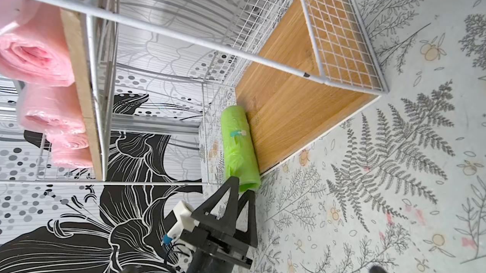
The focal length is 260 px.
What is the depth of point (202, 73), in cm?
66.5
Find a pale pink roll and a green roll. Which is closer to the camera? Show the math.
Pale pink roll: pixel (47, 107), depth ≈ 21.0 cm
Green roll: pixel (242, 165), depth ≈ 41.0 cm
Compare the depths: 21.0 < 41.0
Closer to the camera: pale pink roll
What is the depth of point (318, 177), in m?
0.32
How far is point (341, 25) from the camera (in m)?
0.29
